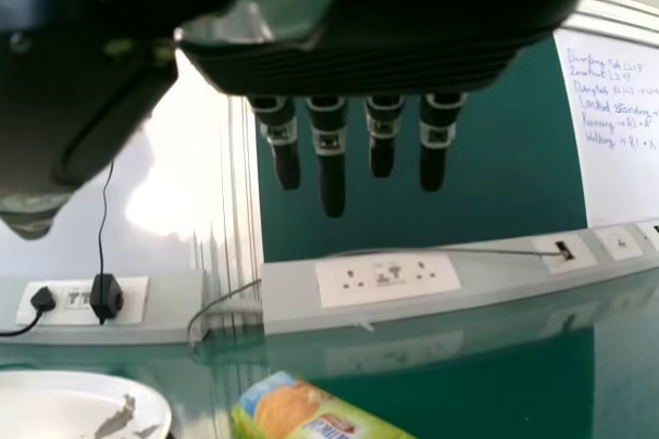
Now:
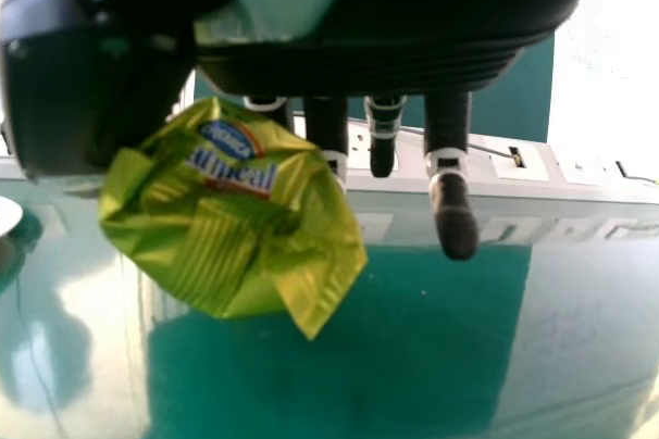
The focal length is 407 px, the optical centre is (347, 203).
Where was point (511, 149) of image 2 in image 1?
[558, 245]
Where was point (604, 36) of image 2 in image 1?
[617, 111]
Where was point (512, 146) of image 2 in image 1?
[558, 240]
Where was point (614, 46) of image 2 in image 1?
[629, 116]
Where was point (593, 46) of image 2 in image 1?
[610, 123]
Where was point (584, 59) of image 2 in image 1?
[605, 138]
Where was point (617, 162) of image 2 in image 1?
[655, 227]
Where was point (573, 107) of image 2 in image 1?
[605, 186]
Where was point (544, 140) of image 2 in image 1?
[585, 226]
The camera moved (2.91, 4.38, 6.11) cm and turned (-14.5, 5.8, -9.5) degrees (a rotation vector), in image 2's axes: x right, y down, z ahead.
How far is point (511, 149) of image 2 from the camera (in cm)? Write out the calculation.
Match in image 1: (558, 245)
Lens distortion: too large to triangulate
Depth ~ 65.1 cm
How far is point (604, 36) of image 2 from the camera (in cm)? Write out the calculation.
Match in image 1: (617, 111)
Lens distortion: too large to triangulate
Depth ~ 73.0 cm
